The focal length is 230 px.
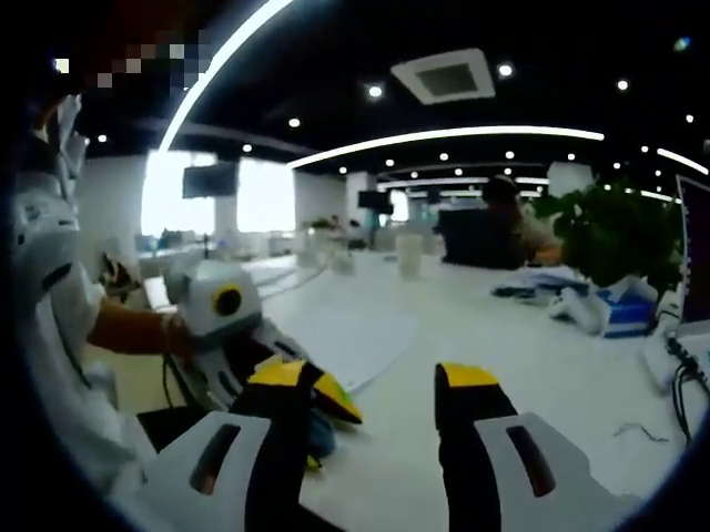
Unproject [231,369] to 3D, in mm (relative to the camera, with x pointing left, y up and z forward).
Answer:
(117, -95, 159)

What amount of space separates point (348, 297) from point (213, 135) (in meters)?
4.486

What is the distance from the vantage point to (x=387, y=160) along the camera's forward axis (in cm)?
555.3

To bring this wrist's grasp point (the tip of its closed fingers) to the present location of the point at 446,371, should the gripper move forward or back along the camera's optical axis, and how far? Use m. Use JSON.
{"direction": "back", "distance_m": 0.034}

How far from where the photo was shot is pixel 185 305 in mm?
142

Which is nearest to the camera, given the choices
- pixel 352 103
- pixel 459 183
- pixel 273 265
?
pixel 273 265

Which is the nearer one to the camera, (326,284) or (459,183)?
(326,284)

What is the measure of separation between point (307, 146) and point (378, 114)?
6.913ft

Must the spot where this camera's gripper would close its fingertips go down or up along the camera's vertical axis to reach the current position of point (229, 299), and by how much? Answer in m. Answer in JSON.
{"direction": "up", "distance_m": 0.022}

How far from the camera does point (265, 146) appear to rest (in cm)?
436.7

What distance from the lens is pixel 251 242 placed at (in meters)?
4.319

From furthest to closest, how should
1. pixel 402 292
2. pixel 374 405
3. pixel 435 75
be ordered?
pixel 435 75, pixel 402 292, pixel 374 405

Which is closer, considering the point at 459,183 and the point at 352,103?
the point at 352,103

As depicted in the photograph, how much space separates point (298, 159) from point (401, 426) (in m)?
6.060

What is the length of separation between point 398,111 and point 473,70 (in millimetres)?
1864

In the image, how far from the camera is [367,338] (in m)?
0.328

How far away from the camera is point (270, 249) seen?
14.834 ft

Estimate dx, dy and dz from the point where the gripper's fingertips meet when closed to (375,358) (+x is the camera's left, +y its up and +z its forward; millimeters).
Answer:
(3, -69, 144)

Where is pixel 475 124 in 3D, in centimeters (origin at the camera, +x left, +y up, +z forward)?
(-194.0, 243.8, 349.5)

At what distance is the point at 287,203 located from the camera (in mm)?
5436

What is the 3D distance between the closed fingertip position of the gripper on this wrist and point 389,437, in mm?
88

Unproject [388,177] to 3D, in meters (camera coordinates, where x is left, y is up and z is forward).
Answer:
(-0.487, 1.980, 5.588)

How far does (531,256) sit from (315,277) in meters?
1.018

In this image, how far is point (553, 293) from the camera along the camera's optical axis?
0.432 m

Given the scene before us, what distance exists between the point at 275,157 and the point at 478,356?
5.911 meters

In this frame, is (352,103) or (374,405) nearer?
(374,405)

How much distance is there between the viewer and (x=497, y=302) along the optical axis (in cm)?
45.3
